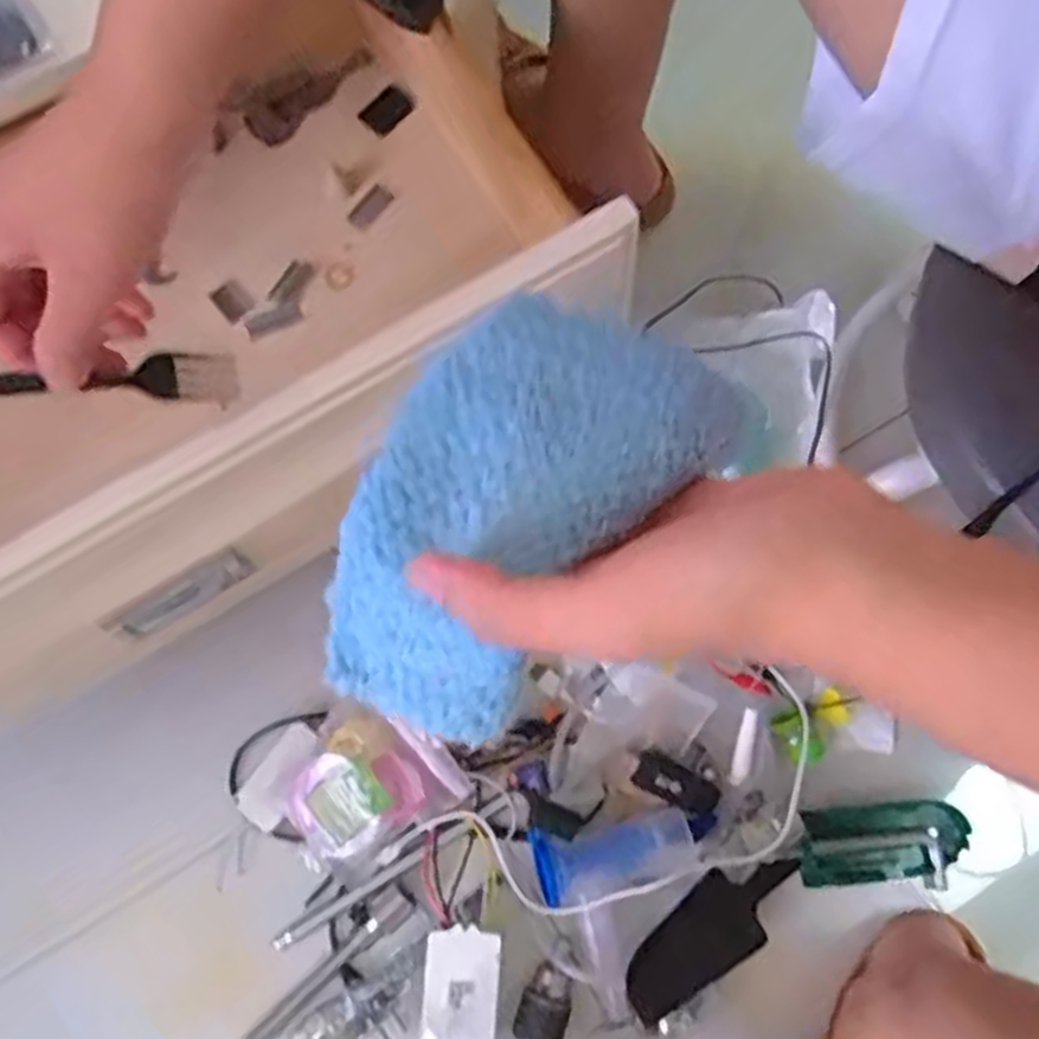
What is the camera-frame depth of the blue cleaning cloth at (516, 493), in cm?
26.1
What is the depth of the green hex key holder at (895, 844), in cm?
60.0
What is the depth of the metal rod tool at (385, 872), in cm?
59.7
